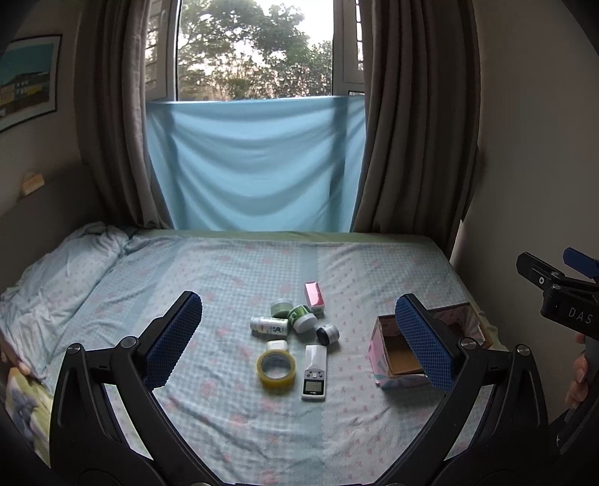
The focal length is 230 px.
Camera-to-white remote at pixel x=314, y=373 range? [inches] No need to be exact. Answer in JSON.
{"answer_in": 19}

Could you tell me how far apart the empty open cardboard box at pixel x=403, y=354 and the point at x=287, y=59 really are? [inches] No need to be exact. Answer in JSON.
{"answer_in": 51}

I'd like the distance from the camera to the small dark jar at pixel x=327, y=333. [inches] No need to be exact. Answer in JSON.
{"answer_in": 22}

distance from camera to the white earbud case at pixel x=277, y=344? [inches] No need to be exact. Answer in JSON.
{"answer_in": 22}

What's the camera's distance to the yellow tape roll at pixel x=276, y=368? [inches] No need to be exact. Answer in JSON.
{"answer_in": 20}

Depth of the white bottle at pixel x=270, y=325 from the viewer? [inches] No need to be exact. Answer in JSON.
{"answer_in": 24}

Is the bed at pixel x=232, y=272 farther from the camera than the green-and-white jar at pixel x=303, y=318? Answer in JSON.
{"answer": true}

